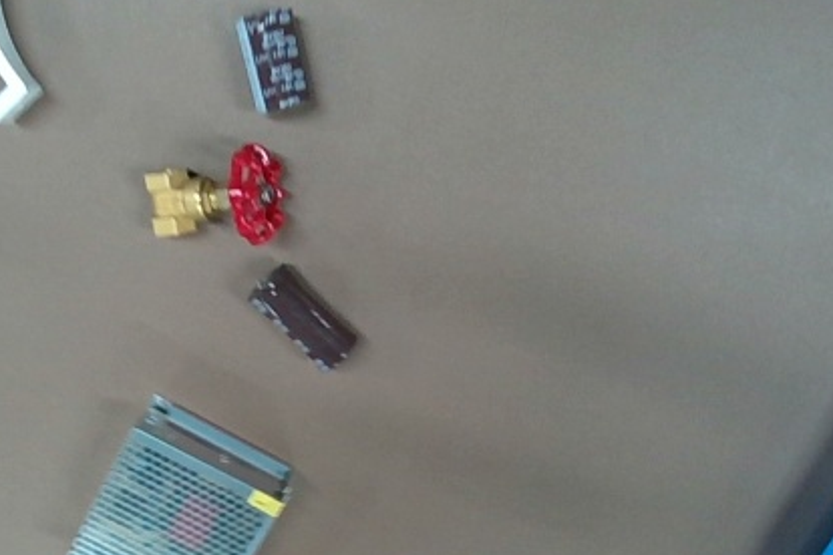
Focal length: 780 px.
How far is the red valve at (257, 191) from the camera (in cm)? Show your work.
Physical size ≈ 5.0 cm
Opposite edges: (245, 144), (269, 238)
Size in pixels = √((269 − 245)² + (238 − 144)²) = 97 px
Depth = focal length × physical size / size in pixels = 780 × 5.0 / 97 = 40.2 cm
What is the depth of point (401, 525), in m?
0.503
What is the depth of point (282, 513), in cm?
50.7
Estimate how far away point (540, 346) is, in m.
0.457
